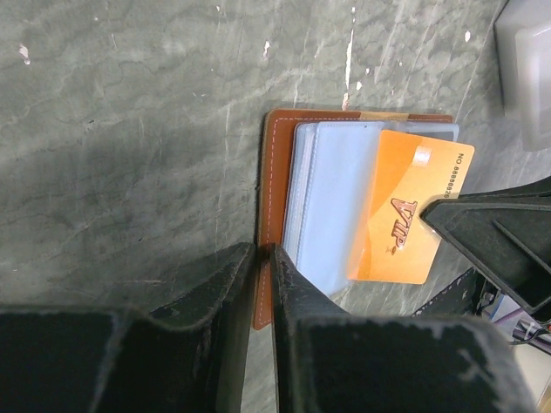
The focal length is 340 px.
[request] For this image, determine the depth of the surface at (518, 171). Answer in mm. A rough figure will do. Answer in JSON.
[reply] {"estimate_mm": 384}
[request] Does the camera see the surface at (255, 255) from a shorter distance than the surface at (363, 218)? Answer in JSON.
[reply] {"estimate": true}
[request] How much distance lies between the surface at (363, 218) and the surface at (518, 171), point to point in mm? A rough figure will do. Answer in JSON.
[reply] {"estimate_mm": 305}
